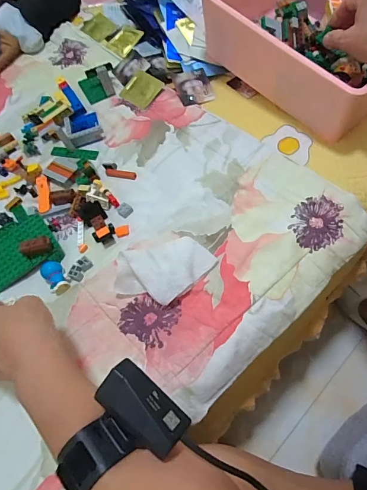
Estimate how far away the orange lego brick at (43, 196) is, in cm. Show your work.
Edge pixels: (41, 174), (46, 213)
Real span ≈ 5.9 cm
Span in the image = √((46 - 41)² + (213 - 174)²) = 39 px
Focal length ≈ 350 px
Distance = focal length · real span / span in the image = 350 · 5.9 / 39 = 52.9 cm
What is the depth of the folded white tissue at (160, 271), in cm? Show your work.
Edge pixels: (115, 284), (217, 260)
Real span ≈ 12.8 cm
Span in the image = √((217 - 115)² + (284 - 260)²) = 105 px
Distance = focal length · real span / span in the image = 350 · 12.8 / 105 = 42.7 cm
